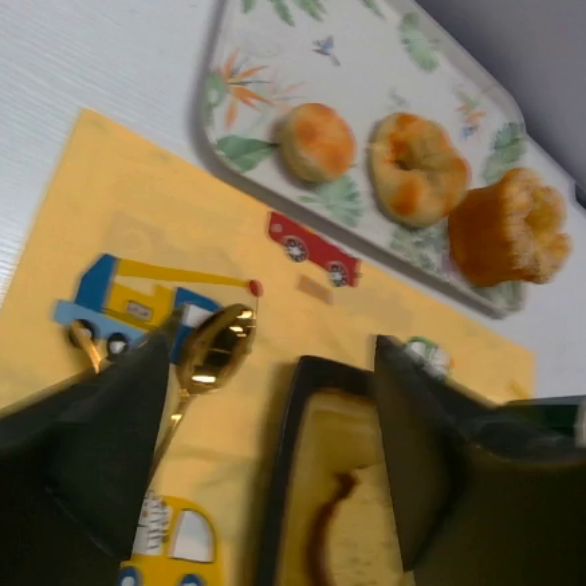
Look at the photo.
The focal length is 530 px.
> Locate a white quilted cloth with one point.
not visible
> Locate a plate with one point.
[293, 456]
